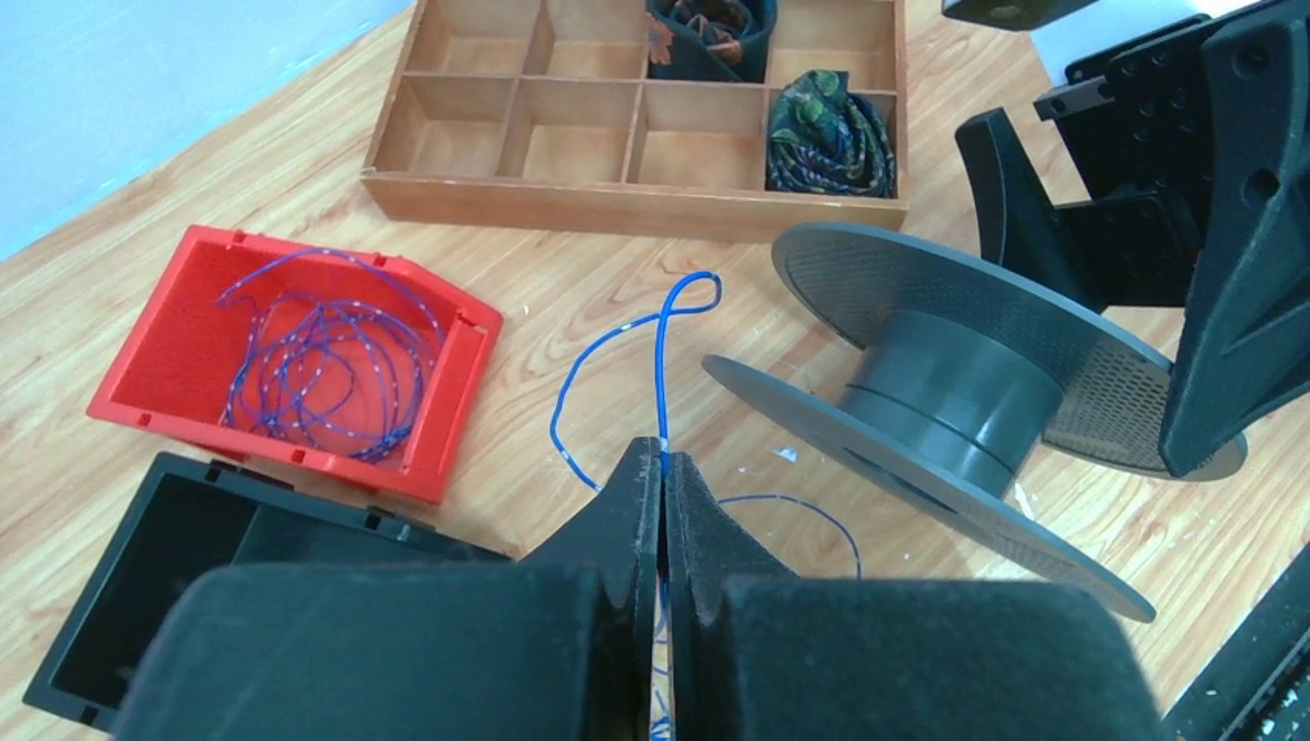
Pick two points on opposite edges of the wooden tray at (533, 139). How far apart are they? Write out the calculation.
Actual size ≈ 34.6 cm
Opposite edges: (379, 121), (904, 121)
Size in the image = 904 − 379 = 525 px
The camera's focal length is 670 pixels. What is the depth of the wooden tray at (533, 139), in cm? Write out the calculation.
Depth = focal length × actual size ÷ size in the image = 670 × 34.6 ÷ 525 = 44.2 cm
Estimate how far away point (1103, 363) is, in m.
0.21
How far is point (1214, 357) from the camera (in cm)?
18.7
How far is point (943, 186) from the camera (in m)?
0.46
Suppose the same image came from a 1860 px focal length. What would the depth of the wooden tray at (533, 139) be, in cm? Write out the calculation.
Depth = focal length × actual size ÷ size in the image = 1860 × 34.6 ÷ 525 = 122.6 cm
